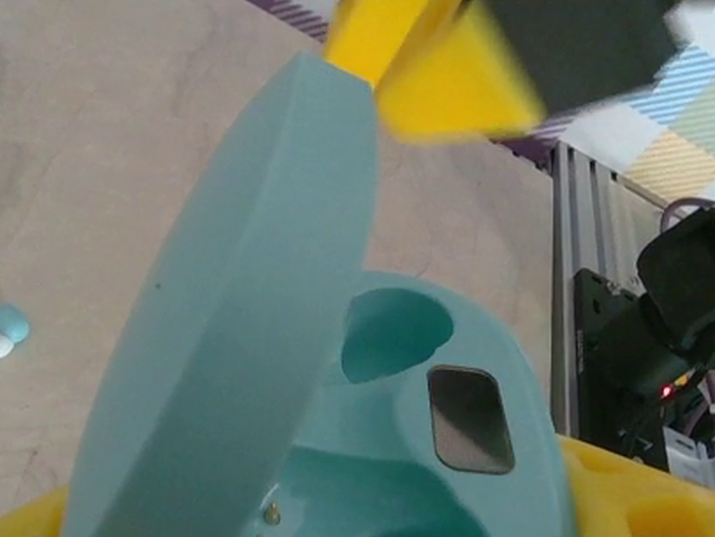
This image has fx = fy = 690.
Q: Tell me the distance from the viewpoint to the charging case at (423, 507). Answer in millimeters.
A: 70 mm.
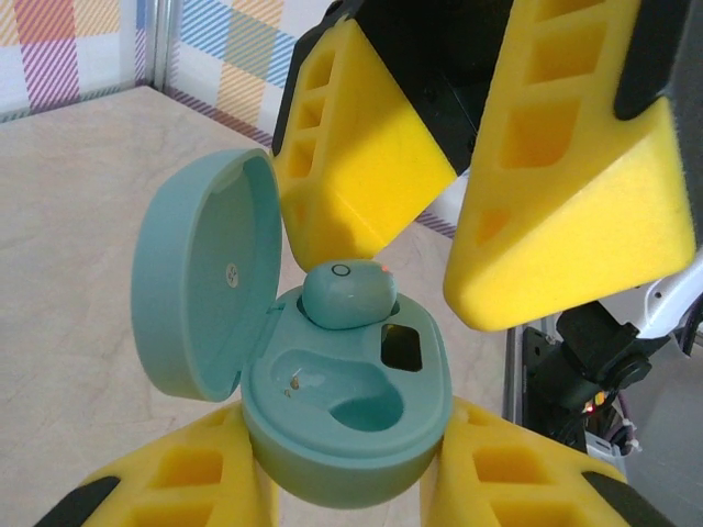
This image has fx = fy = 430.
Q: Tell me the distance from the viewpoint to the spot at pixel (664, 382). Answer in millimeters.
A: 603 mm.
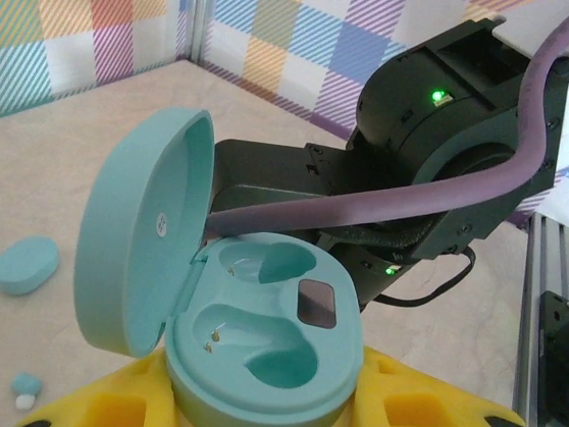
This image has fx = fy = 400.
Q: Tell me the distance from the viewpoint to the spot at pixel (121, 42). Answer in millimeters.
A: 689 mm.
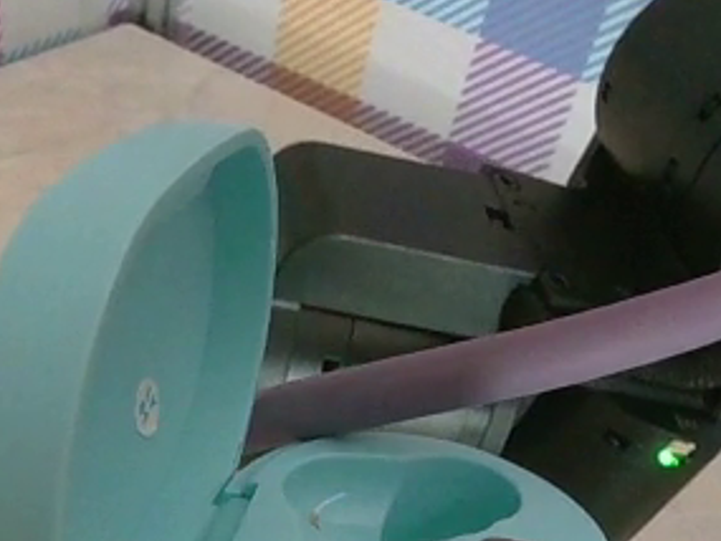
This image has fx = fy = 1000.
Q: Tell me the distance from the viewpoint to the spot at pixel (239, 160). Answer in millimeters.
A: 97 mm.
